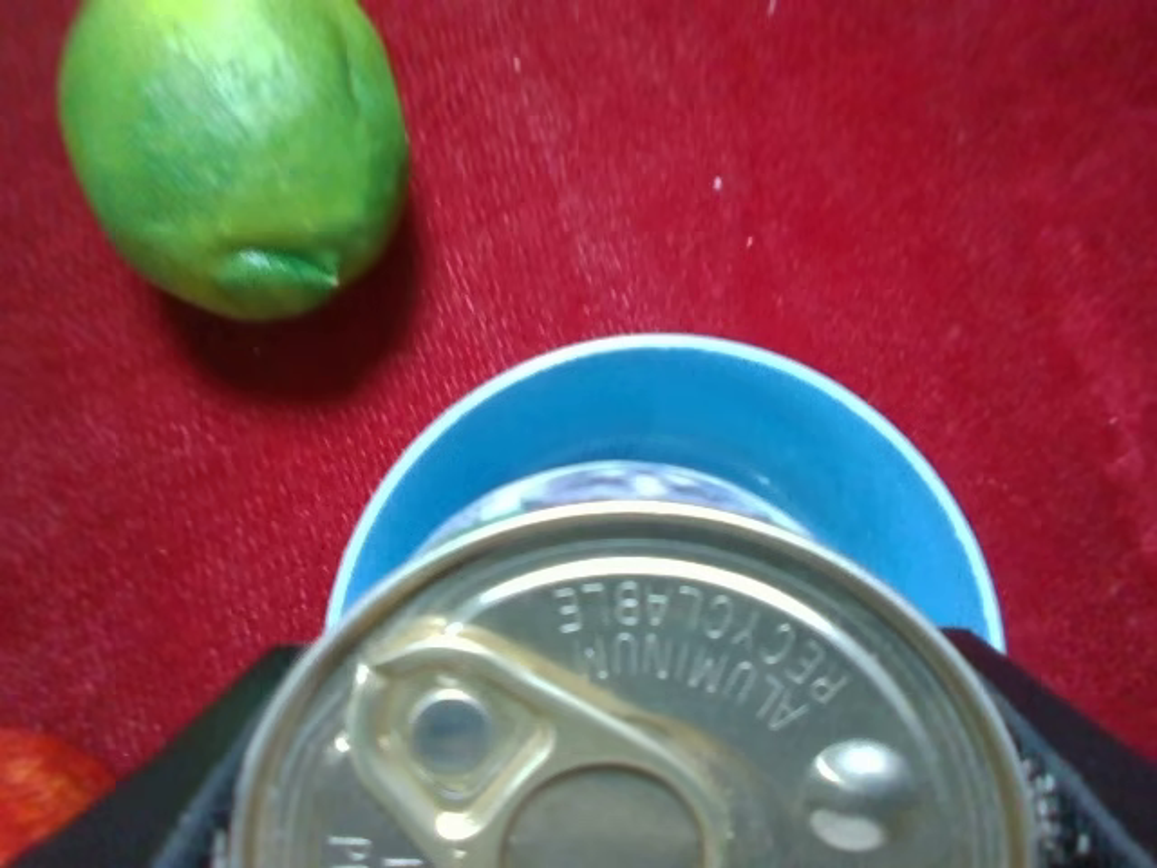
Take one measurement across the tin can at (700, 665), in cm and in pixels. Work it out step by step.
Real size ~ 5.3 cm
Endpoints: (299, 665), (966, 665)
Apparent size = 966 - 299 = 667 px
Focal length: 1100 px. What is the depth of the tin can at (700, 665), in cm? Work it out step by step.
Depth = focal length * real size / apparent size = 1100 * 5.3 / 667 = 8.7 cm
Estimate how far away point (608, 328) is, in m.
0.243
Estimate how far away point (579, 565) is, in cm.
9.0
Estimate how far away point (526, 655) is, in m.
0.089
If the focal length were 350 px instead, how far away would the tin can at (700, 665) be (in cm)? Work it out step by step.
Depth = focal length * real size / apparent size = 350 * 5.3 / 667 = 2.8 cm
